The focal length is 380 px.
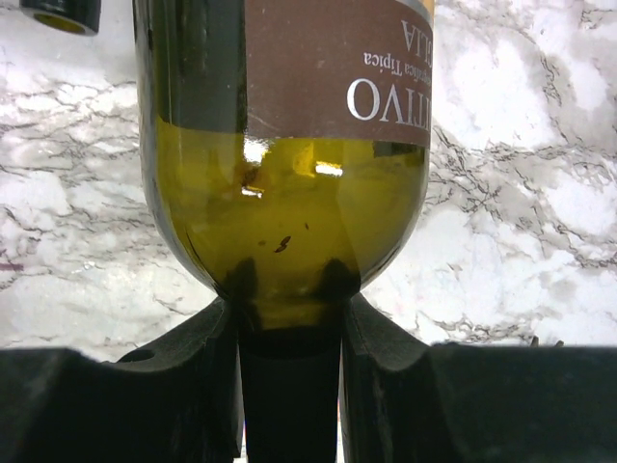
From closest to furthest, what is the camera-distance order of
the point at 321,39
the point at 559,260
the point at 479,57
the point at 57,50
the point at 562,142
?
1. the point at 321,39
2. the point at 57,50
3. the point at 479,57
4. the point at 562,142
5. the point at 559,260

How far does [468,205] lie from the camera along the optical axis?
12.07 inches

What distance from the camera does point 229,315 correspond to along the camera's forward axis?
102 mm

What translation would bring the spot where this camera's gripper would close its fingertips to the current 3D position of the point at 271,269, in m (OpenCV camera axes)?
(-0.003, -0.012, -0.070)

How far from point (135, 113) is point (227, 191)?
0.216 metres

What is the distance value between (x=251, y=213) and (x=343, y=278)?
0.97 inches

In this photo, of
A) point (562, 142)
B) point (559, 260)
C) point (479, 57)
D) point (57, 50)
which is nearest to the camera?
point (57, 50)

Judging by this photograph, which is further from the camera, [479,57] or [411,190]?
[479,57]

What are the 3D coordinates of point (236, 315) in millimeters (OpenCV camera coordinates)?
(-21, 23, 106)

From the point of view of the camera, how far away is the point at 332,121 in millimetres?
68

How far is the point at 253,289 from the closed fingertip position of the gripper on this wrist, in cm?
6.5

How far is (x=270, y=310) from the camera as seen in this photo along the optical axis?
8.7 centimetres

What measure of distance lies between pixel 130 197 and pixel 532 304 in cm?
34.4

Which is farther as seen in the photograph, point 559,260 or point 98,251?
point 559,260

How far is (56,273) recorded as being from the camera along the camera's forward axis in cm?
26.0

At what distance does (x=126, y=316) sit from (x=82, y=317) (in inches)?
1.18

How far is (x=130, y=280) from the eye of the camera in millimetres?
270

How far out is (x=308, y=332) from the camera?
8.9 centimetres

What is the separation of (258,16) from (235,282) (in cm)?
5.3

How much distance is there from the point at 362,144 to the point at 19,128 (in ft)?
0.868

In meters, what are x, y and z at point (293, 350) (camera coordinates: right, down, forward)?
(-0.004, 0.028, 0.090)

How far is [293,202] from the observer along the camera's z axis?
7.2 centimetres

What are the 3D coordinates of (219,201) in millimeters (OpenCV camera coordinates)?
(-18, -7, 75)

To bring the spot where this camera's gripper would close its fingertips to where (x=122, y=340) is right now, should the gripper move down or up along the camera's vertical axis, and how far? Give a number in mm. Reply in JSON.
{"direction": "down", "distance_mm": 59}

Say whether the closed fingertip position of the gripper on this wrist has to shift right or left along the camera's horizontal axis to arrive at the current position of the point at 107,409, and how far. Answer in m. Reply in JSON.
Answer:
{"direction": "left", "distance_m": 0.020}

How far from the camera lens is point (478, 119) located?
295mm

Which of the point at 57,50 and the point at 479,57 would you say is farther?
the point at 479,57
